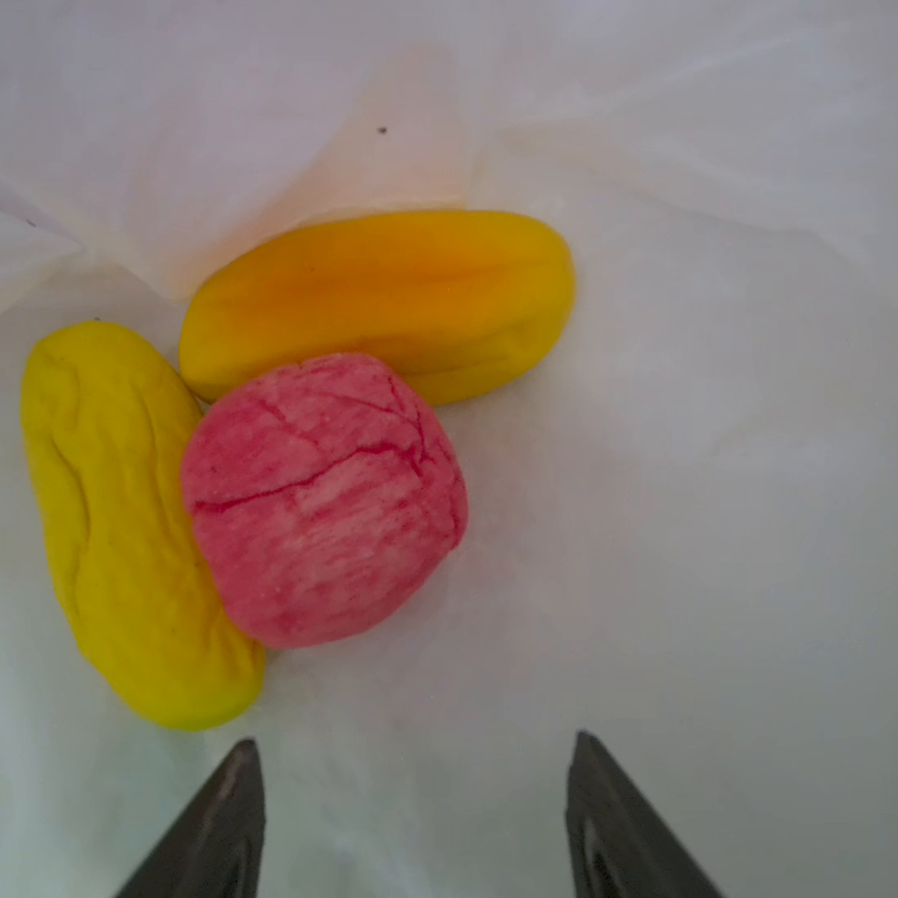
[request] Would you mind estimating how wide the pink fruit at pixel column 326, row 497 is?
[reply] approx. 6.6 cm
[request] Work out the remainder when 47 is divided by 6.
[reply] The remainder is 5.
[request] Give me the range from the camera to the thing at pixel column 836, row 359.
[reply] approx. 17.2 cm
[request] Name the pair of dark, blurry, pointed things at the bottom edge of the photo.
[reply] Gripper fingers
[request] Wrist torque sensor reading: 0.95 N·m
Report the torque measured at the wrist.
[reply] The wrist torque is 0.95 N·m.
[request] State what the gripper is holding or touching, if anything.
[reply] Nothing, the gripper is empty
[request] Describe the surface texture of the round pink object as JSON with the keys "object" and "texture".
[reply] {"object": "round pink object", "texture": "creased and wrinkled"}
